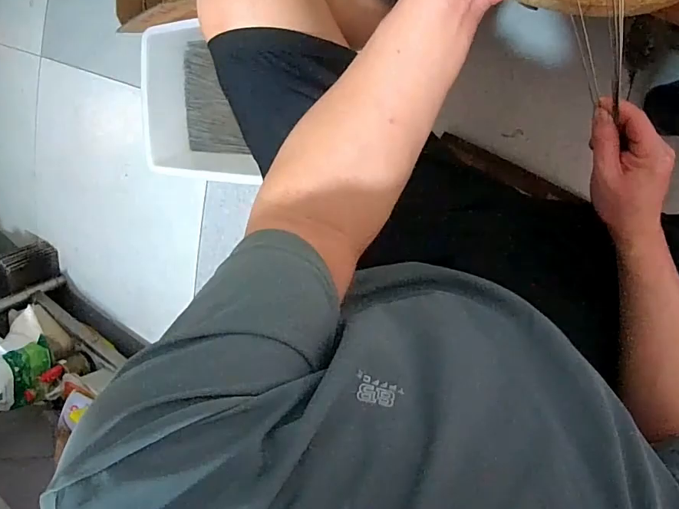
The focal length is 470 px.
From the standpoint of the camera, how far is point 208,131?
3.437ft

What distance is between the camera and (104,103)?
1122 mm

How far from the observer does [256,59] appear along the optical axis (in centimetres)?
40.8

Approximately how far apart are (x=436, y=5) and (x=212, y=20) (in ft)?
0.729

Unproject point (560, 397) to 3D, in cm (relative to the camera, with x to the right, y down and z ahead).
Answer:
(14.3, 9.9, 27.8)

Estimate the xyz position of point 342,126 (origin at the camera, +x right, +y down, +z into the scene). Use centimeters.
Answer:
(0.2, -8.5, 30.8)

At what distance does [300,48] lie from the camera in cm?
39.3

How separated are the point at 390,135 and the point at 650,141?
20.8 cm

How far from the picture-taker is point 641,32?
0.614m

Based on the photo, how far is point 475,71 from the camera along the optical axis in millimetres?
745

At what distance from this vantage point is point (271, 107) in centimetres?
42.9

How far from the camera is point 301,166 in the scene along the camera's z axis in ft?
1.034

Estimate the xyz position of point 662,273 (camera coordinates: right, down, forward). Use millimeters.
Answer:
(277, 27, 339)

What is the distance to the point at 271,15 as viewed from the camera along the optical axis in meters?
0.373
